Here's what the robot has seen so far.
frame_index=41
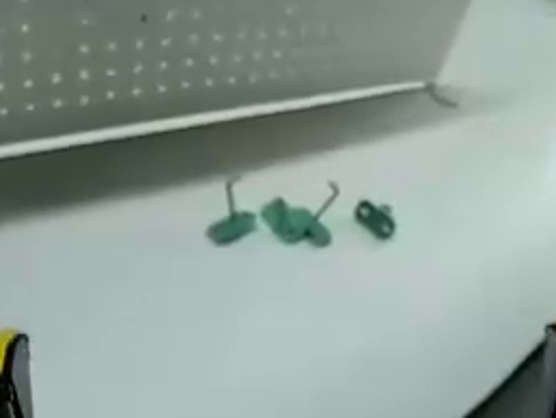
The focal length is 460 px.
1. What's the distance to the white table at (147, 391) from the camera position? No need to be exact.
approx. 278mm
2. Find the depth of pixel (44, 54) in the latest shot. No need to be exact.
approx. 331mm
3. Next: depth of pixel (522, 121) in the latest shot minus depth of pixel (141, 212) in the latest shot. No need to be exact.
approx. 280mm
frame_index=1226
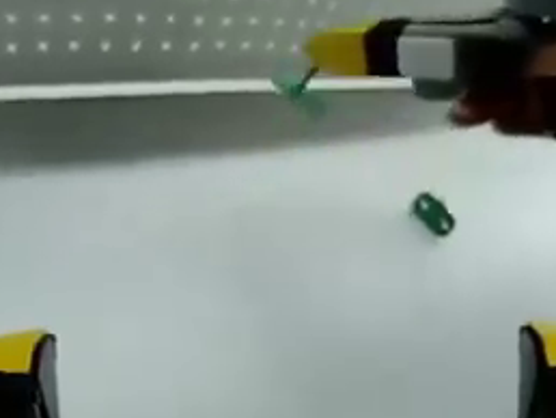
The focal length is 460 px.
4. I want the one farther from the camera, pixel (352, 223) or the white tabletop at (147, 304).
pixel (352, 223)
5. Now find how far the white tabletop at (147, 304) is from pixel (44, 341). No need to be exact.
approx. 172mm
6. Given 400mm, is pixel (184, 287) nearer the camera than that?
yes
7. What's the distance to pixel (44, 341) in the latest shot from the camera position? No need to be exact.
approx. 101mm
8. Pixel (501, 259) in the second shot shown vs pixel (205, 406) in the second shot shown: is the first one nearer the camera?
no
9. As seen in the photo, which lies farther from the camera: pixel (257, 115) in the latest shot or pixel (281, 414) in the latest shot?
pixel (257, 115) in the latest shot
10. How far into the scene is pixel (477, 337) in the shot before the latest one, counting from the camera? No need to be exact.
approx. 359mm
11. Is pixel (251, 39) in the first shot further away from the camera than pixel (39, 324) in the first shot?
yes
